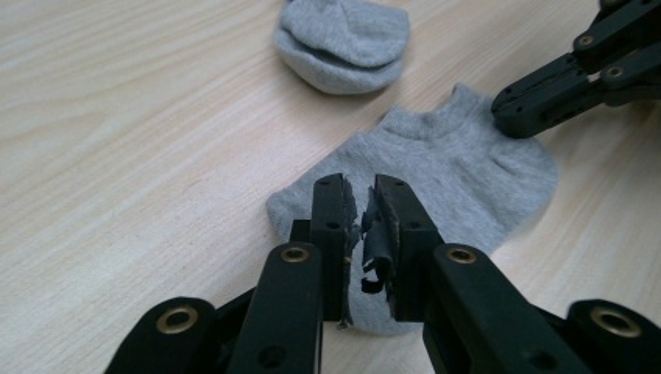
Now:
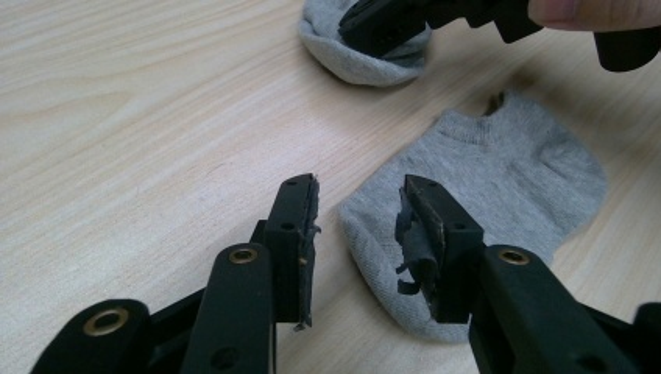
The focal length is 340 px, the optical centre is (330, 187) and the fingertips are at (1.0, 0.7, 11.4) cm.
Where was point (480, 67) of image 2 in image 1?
[460, 67]
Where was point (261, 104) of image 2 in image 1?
[236, 117]
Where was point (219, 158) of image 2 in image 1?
[194, 174]
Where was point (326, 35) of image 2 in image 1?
[306, 40]
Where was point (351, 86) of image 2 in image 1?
[327, 95]
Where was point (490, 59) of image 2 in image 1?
[470, 57]
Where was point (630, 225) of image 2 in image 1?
[583, 224]
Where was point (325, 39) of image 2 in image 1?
[298, 53]
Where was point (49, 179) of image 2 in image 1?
[24, 206]
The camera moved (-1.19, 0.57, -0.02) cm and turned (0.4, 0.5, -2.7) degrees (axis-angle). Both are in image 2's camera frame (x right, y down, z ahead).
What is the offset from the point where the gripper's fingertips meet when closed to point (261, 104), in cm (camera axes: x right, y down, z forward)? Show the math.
Match in image 1: (236, 117)
Lens distortion: small
Corrected for the turn = (236, 117) rotated by (-0.4, -0.5, 2.7) degrees = (236, 115)
Parallax in x = 236 - 261 = -25 px
Pixels from centre = 236 - 330 = -94 px
Depth = (focal length * move right - pixels from centre * move ahead) / parallax = (340 * (-1.19) - (-94) * (-0.02)) / (-25) = (-404.6 - 1.88) / (-25) = -406.48 / (-25) = 16.3 cm
Right of the camera = (x - centre x) * depth / focal length = (261 - 330) * 16.3 / 340 = -3.3 cm
Down from the camera = (y - centre y) * depth / focal length = (104 - 187) * 16.3 / 340 = -4.0 cm
From the fingertips = (right, down, depth) - fingertips = (-3.3, -4.0, 16.3) - (1.0, 0.7, 11.4) = (-4.3, -4.7, 4.9) cm
Between the fingers? no
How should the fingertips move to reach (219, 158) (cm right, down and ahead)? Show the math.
Match in image 1: (194, 174)
Lens distortion: small
Corrected for the turn = (194, 174) rotated by (-0.4, -0.5, 2.7) degrees = (191, 170)
Parallax in x = 191 - 219 = -28 px
Pixels from centre = 191 - 330 = -139 px
Depth = (focal length * move right - pixels from centre * move ahead) / parallax = (340 * (-1.19) - (-139) * (-0.02)) / (-28) = (-404.6 - 2.78) / (-28) = -407.38 / (-28) = 14.5 cm
Right of the camera = (x - centre x) * depth / focal length = (219 - 330) * 14.5 / 340 = -4.7 cm
Down from the camera = (y - centre y) * depth / focal length = (158 - 187) * 14.5 / 340 = -1.2 cm
From the fingertips = (right, down, depth) - fingertips = (-4.7, -1.2, 14.5) - (1.0, 0.7, 11.4) = (-5.7, -1.9, 3.1) cm
Between the fingers? no
